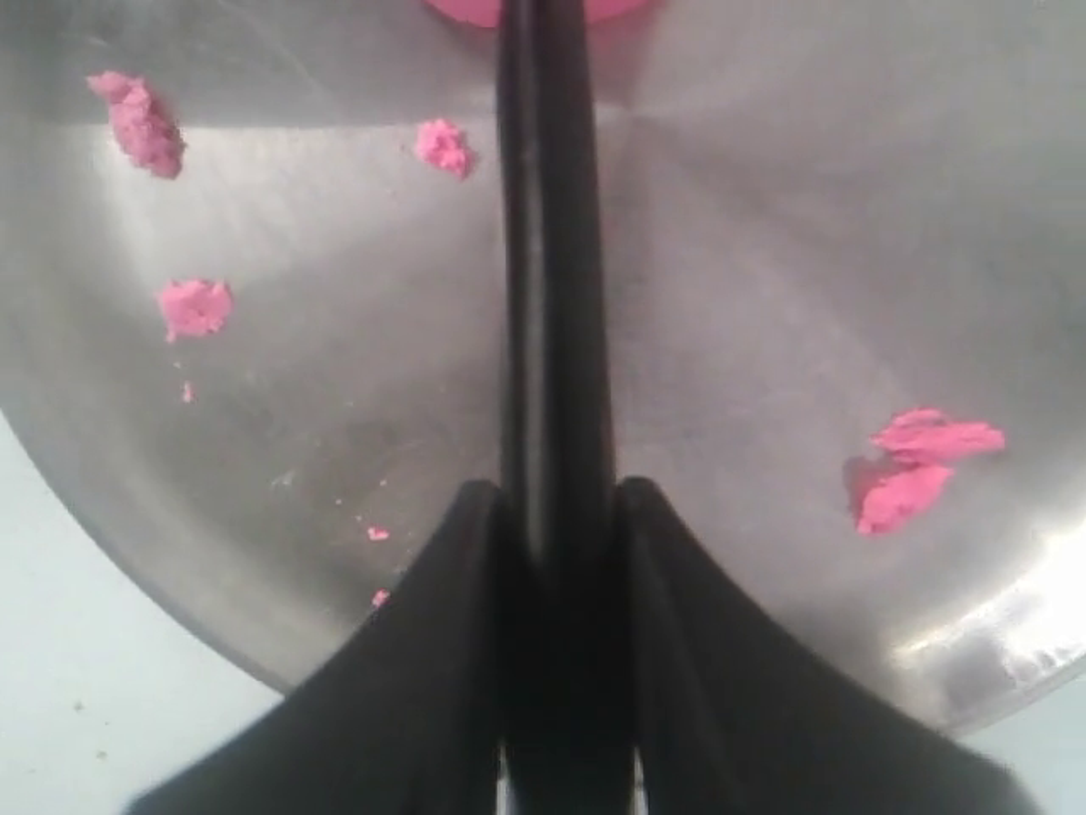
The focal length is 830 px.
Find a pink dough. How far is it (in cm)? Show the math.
Location: (148, 136)
Edge pixels: (116, 135), (166, 109)
Size in the image = √((166 − 116)² + (135 − 109)²) = 56 px
True size ≈ 1.1 cm
Distance = focal length × true size ÷ size in the image = 830 × 1.1 ÷ 56 = 16.3 cm
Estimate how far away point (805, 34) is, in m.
0.153
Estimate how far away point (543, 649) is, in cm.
10.4
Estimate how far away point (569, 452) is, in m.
0.105
